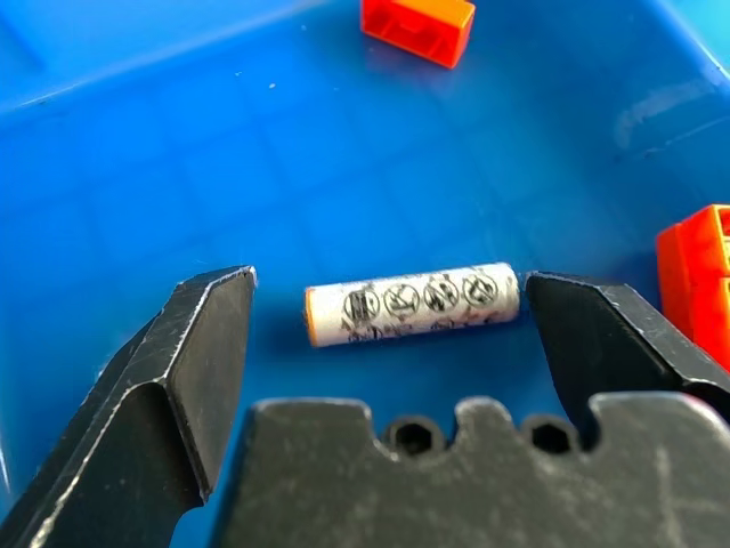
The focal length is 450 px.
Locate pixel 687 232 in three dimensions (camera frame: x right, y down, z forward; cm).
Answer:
(7.4, -0.9, 10.1)

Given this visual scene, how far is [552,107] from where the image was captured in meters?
0.13

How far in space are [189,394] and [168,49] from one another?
0.12 metres

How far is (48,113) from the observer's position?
0.13 meters

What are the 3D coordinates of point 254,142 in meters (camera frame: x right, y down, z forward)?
(-0.030, -0.038, 0.130)

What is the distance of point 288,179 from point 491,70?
70mm

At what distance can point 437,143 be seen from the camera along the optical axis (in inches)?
5.09

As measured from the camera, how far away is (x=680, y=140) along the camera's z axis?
0.12 metres

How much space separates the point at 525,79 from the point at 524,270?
2.35 inches

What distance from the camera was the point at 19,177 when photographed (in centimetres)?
12.7

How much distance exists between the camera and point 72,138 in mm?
131

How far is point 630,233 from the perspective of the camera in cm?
11.8

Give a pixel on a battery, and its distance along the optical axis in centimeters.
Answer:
(411, 304), 10.1 centimeters

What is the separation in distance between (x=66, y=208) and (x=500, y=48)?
134 mm

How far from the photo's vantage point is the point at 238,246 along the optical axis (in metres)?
0.12
